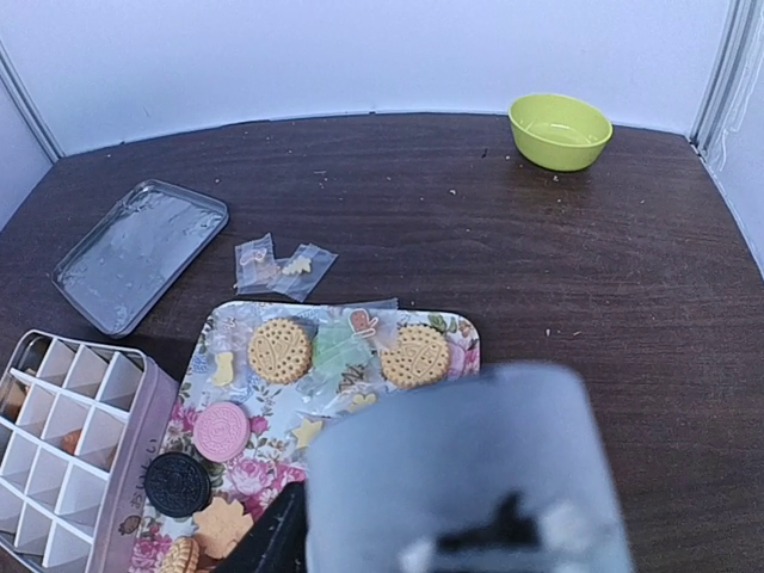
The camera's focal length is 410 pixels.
> Which side should I shove the divided box located at (69, 506) from, right or left, so it slides out of the frame across the more distant side edge?
left
> Which side of the image is free of the green bowl located at (561, 131), left or right?
left
> Hooking the divided box located at (69, 506) and towing it leftward across the picture would take it which way, toward the centre or away from the centre?
away from the centre
> After exchanging the two side halves of this picture, would the left half contain the green bowl located at (561, 131)?
yes
